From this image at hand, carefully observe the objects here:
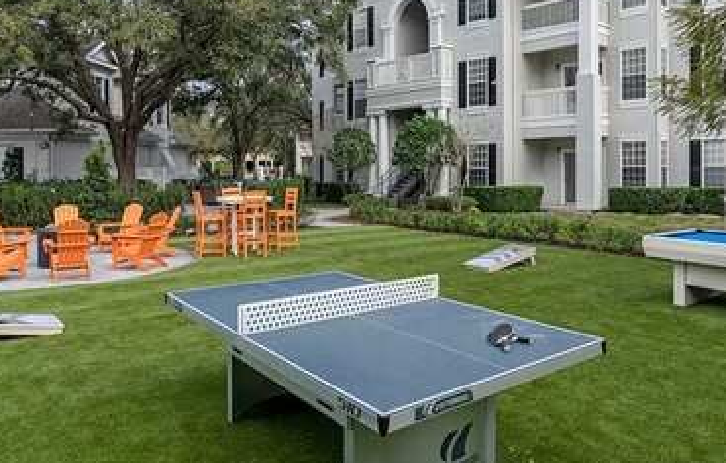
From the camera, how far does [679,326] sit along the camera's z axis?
734cm

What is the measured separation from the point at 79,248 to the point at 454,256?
6814 mm

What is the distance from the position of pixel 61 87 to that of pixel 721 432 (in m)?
22.9

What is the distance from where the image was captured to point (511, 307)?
864 cm

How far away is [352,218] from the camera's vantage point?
2111 centimetres

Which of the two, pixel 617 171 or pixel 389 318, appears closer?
pixel 389 318

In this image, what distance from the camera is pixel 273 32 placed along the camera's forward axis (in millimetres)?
18613

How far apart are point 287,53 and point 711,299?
1636cm

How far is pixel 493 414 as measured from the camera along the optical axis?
3963mm

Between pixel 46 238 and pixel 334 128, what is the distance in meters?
20.7

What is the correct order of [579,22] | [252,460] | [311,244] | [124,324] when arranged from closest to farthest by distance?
[252,460], [124,324], [311,244], [579,22]

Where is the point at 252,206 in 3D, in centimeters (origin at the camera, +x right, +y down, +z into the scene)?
(-227, -55, 1349)

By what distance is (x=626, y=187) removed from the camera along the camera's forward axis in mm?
20872

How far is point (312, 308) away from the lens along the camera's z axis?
4.51m

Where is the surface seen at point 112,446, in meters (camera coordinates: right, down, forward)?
(-1.70, 1.44, 4.70)

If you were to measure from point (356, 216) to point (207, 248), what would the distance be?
7.57 m

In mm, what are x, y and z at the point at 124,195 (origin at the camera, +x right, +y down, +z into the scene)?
(-7052, -1151, 19600)

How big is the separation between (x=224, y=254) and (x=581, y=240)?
7336 millimetres

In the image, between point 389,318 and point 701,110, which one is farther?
point 701,110

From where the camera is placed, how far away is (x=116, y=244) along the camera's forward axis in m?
12.1

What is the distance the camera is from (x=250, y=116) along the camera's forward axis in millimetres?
33206

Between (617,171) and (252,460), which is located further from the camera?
(617,171)

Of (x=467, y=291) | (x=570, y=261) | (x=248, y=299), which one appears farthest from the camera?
(x=570, y=261)
